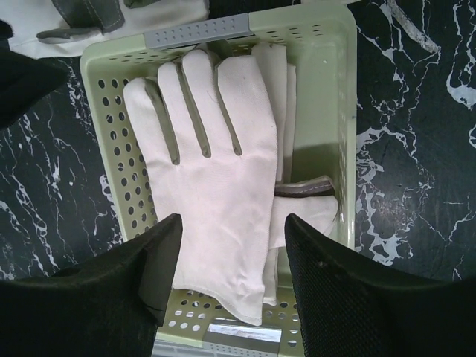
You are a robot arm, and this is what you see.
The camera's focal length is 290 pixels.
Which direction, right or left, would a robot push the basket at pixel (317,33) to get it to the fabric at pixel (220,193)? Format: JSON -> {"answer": "left"}
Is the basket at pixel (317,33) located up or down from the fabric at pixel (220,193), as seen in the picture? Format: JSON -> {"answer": "up"}
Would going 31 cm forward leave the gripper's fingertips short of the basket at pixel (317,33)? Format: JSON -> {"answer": false}
